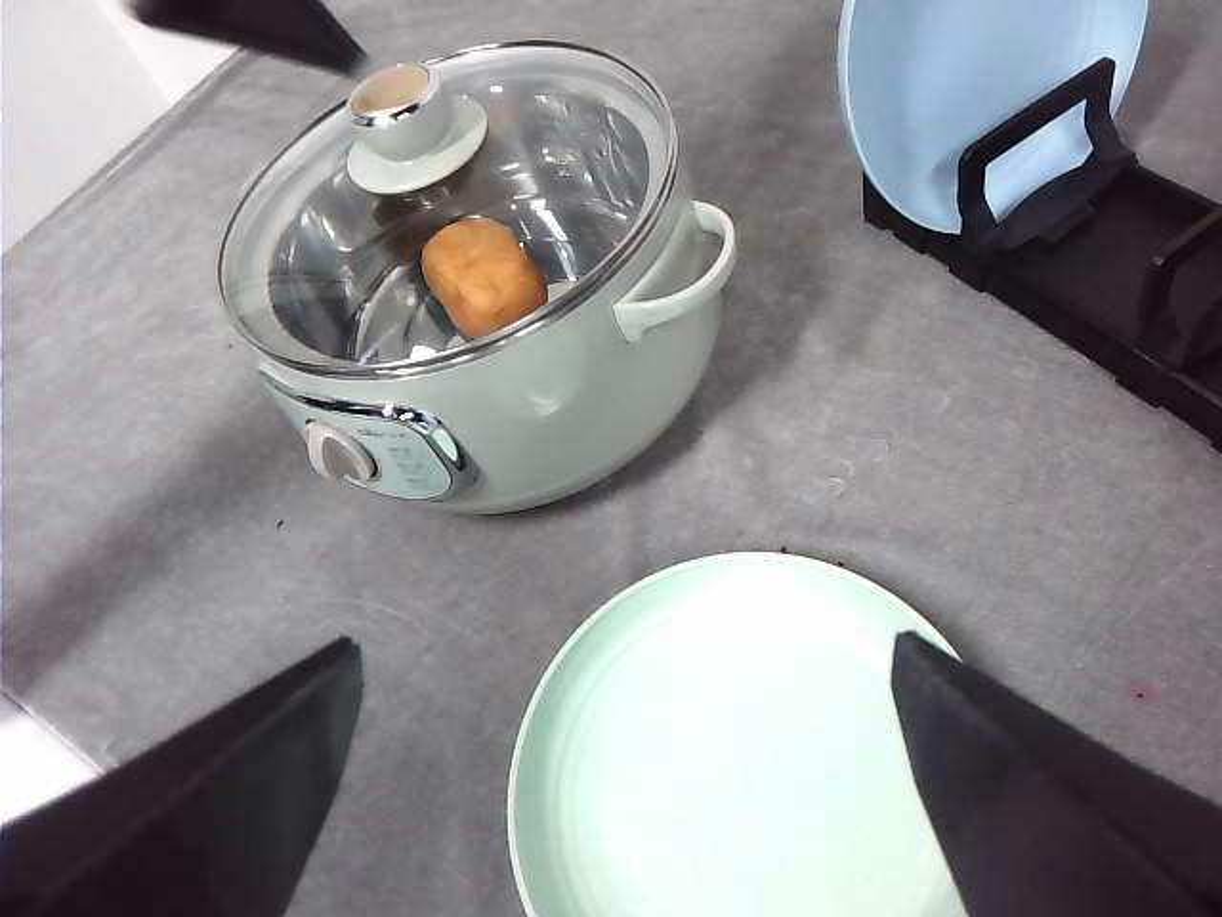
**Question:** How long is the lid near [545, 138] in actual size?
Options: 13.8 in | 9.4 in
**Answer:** 9.4 in

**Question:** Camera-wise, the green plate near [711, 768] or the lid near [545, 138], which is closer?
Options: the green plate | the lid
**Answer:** the green plate

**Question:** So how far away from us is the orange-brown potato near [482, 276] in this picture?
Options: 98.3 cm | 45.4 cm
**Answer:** 45.4 cm

